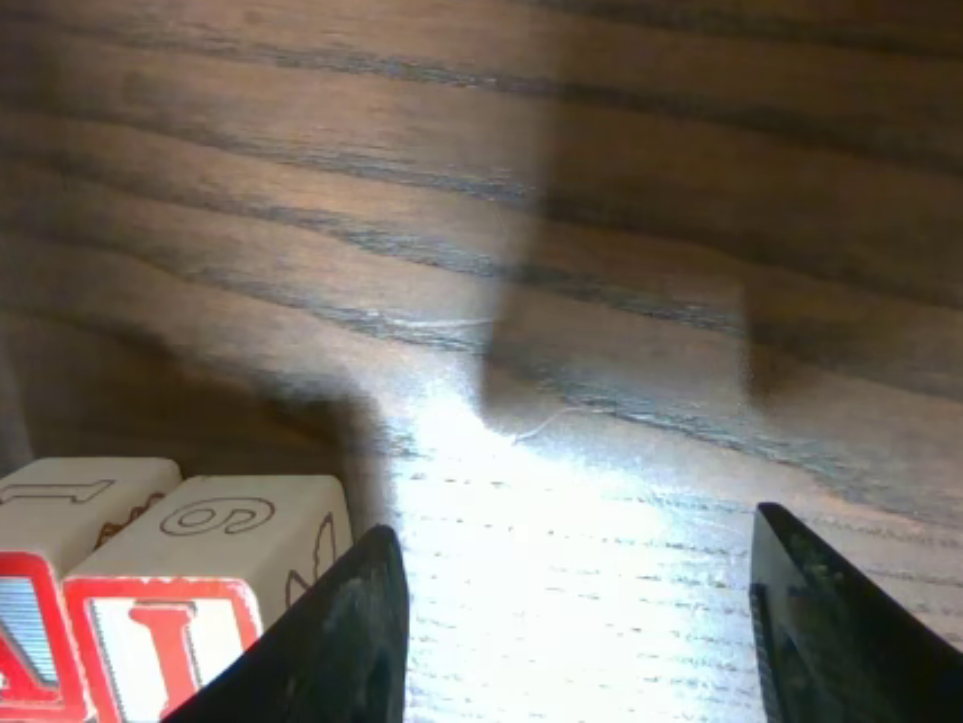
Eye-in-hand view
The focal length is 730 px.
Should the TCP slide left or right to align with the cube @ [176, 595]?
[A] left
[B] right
A
